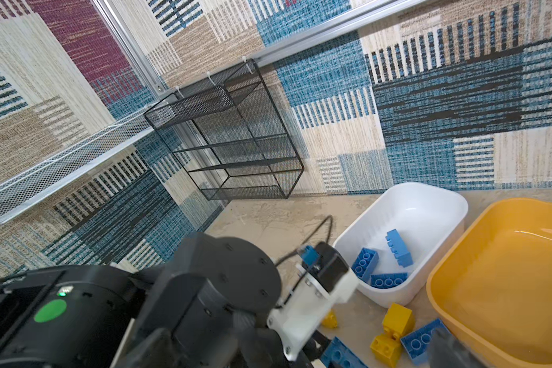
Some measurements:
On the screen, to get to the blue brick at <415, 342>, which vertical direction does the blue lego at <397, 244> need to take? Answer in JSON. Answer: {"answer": "down"}
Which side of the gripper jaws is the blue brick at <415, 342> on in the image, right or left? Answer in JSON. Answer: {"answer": "right"}
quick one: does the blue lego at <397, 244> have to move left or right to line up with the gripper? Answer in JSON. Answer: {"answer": "left"}
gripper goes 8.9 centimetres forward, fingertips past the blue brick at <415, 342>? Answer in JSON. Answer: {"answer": false}
